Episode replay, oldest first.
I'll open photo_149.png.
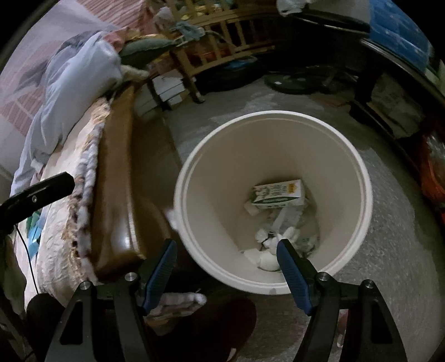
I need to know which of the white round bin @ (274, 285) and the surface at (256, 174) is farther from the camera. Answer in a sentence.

When the white round bin @ (274, 285) and the surface at (256, 174) are compared by camera distance, the farther is the surface at (256, 174).

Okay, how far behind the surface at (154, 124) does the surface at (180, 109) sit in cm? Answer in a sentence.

Behind the surface at (154, 124), at a greater camera distance, sits the surface at (180, 109), by 26.8 cm.

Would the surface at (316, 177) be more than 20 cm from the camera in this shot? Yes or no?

Yes

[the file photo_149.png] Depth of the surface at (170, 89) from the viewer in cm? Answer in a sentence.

Seen from the camera, the surface at (170, 89) lies at a depth of 88.8 cm.

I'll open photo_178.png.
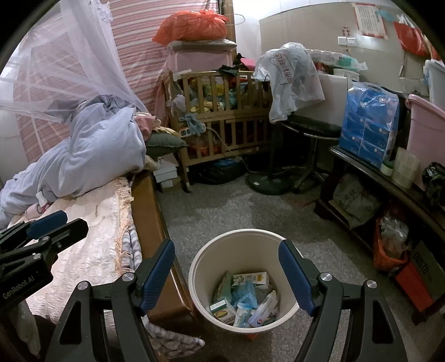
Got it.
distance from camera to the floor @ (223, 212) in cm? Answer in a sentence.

The distance from the camera to the floor @ (223, 212) comes out to 105.1 cm.

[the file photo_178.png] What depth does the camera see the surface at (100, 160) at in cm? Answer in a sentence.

Measured from the camera, the surface at (100, 160) is 40.8 cm away.

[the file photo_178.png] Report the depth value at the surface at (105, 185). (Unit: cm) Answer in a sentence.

Along the camera's viewing axis, the surface at (105, 185) is 46.4 cm out.

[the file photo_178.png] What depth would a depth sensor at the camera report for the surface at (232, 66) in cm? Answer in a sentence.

The distance between the lens and the surface at (232, 66) is 108.2 cm.

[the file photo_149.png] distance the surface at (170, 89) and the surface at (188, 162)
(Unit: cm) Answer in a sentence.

A string stretched from the surface at (170, 89) to the surface at (188, 162) would measure 93.2 cm.

